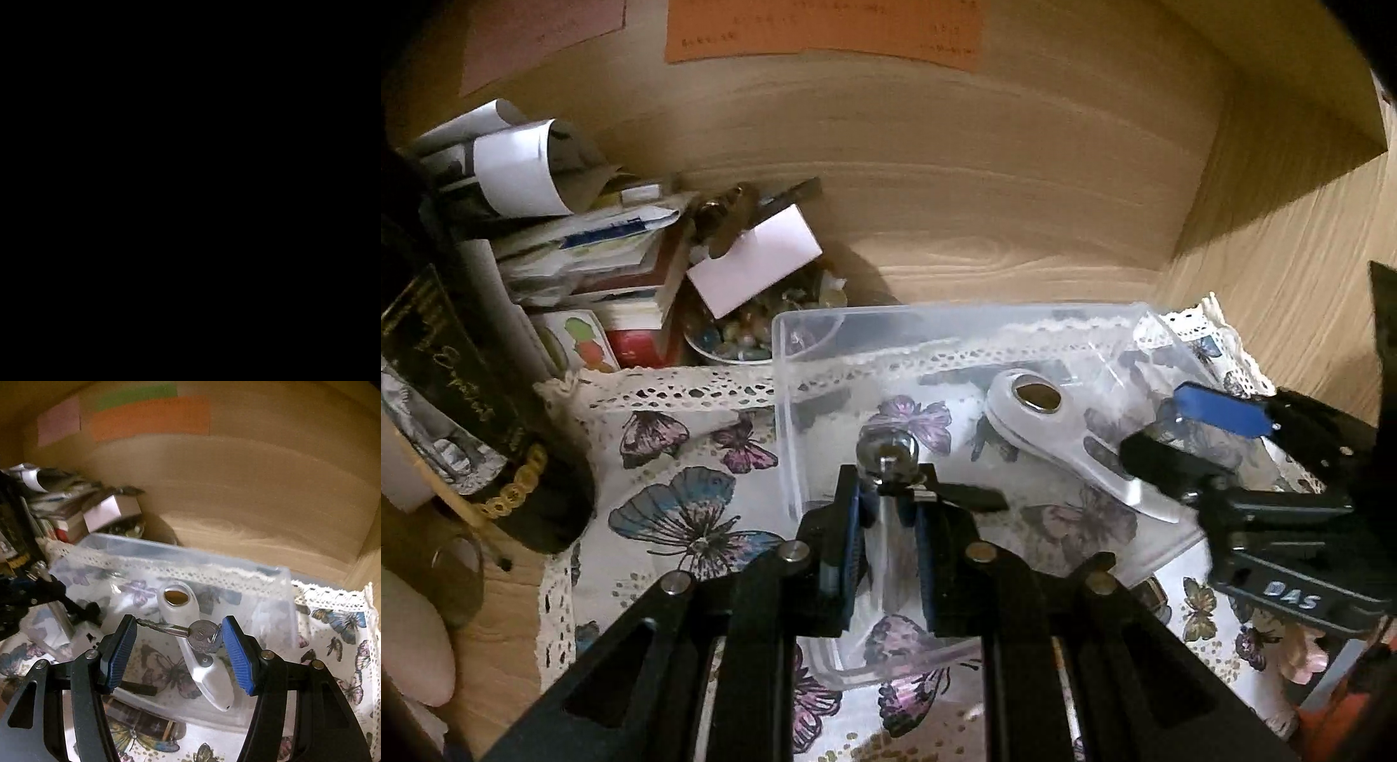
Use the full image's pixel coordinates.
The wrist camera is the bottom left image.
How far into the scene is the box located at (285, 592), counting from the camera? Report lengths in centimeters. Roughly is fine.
Approx. 16 centimeters.

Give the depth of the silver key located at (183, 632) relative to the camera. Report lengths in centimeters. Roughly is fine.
Approx. 12 centimeters.

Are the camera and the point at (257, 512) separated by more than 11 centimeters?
Yes.

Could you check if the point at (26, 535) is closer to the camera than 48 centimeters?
Yes.

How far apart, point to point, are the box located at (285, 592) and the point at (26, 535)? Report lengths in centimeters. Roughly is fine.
Approx. 38 centimeters.

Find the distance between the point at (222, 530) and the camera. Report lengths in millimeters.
Approx. 301 millimeters.

